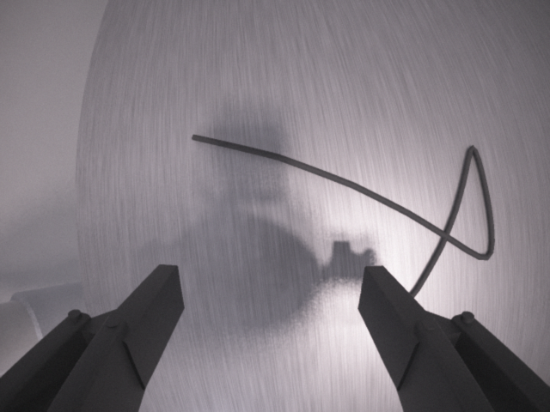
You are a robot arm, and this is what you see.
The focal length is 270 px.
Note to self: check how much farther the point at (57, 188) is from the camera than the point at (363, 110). 9.9in
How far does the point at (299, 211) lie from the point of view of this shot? 6.5in
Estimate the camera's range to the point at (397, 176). 6.1in
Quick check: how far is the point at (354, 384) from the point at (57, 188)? 23.1in
